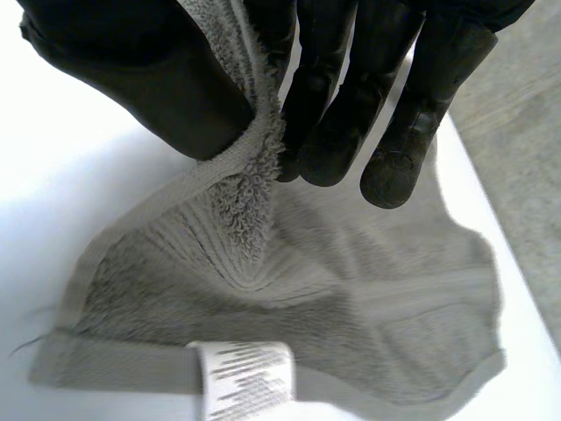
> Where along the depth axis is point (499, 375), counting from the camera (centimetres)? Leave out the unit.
34
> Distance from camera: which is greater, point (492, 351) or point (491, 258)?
point (491, 258)
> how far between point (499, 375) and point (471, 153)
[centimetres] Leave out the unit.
37
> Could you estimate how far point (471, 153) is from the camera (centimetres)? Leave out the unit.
58
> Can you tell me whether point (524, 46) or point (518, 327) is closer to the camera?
point (518, 327)
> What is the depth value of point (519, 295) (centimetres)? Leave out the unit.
48
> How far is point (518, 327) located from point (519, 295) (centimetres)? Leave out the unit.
7
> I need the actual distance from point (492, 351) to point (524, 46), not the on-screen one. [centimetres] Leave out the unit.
46
